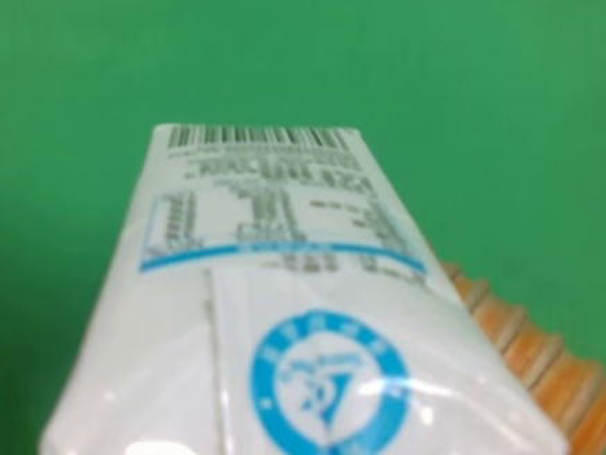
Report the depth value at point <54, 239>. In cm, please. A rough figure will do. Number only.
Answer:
37
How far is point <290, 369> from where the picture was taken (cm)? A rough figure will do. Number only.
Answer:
7
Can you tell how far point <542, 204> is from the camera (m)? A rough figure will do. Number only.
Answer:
0.40
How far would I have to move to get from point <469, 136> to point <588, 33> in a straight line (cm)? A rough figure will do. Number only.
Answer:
8
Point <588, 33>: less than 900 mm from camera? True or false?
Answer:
true
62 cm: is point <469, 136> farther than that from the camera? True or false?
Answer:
false
